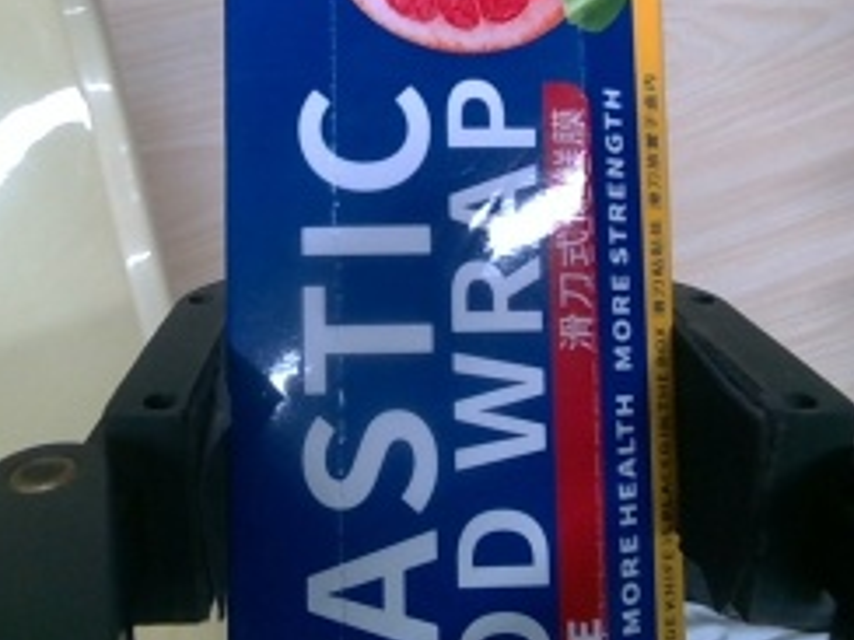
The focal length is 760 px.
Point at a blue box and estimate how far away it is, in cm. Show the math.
Pixel: (439, 340)
Edges: (228, 289), (669, 284)
Size in pixels = sqrt((669 - 228)^2 + (289 - 284)^2) = 441 px
True size ≈ 5.0 cm
Distance = focal length * true size / size in pixels = 760 * 5.0 / 441 = 8.6 cm
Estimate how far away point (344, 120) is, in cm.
8.6
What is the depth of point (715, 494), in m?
0.08
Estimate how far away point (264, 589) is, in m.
0.08
